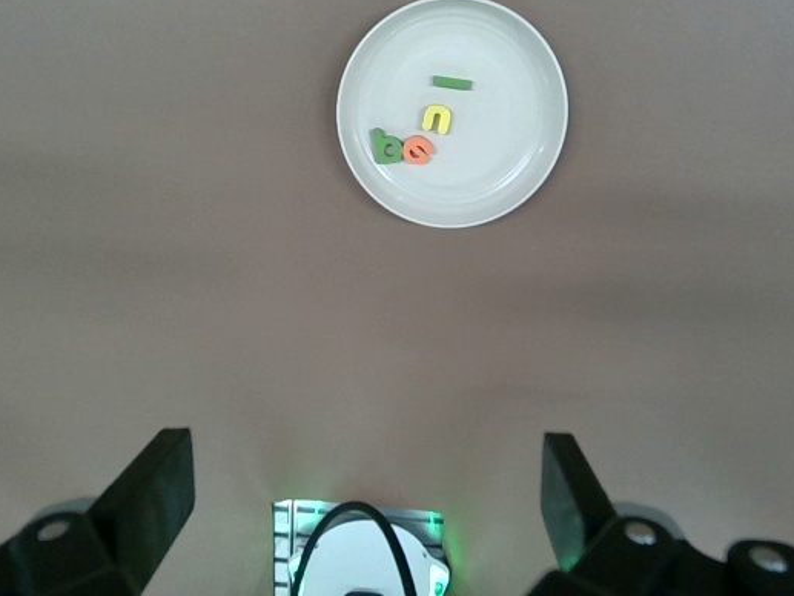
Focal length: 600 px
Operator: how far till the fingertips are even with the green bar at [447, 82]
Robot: 370 millimetres.
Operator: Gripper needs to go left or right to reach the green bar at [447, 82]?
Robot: Right.
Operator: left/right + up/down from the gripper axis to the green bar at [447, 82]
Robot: Right: 45 millimetres, then up: 146 millimetres.
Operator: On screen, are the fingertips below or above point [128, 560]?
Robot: Above.
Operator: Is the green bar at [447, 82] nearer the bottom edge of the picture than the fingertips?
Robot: No.
